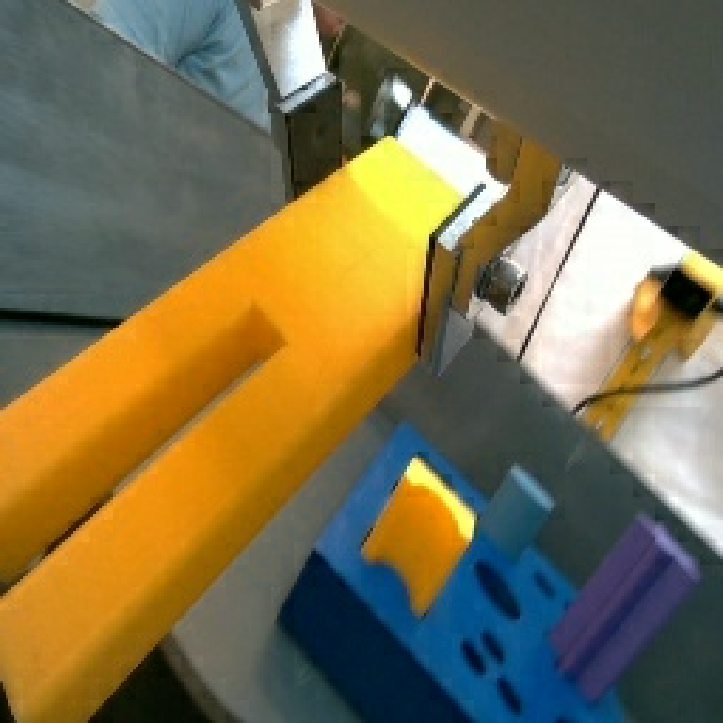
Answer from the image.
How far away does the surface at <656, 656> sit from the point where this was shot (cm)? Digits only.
43.3
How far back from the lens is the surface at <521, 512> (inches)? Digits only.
15.1
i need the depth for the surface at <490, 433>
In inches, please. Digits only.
20.8
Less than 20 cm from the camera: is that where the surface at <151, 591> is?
yes
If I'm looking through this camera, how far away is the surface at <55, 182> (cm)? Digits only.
34.2
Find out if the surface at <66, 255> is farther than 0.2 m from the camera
yes
